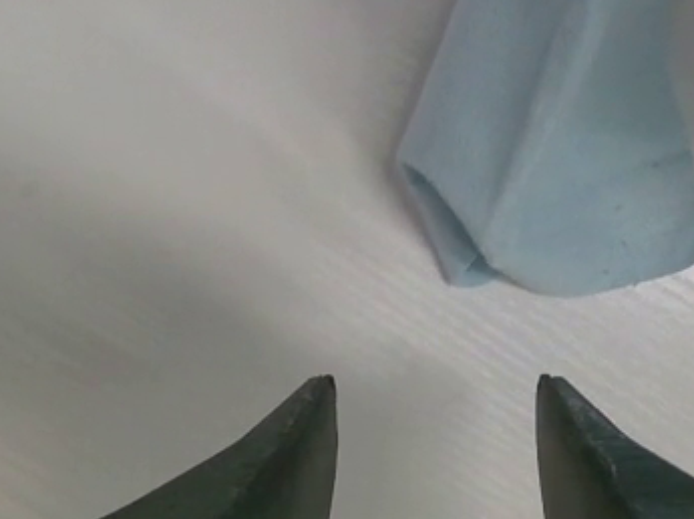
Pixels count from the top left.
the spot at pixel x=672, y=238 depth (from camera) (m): 0.190
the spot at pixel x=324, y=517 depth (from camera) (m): 0.132
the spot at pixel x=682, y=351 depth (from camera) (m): 0.191
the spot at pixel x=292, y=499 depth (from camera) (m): 0.103
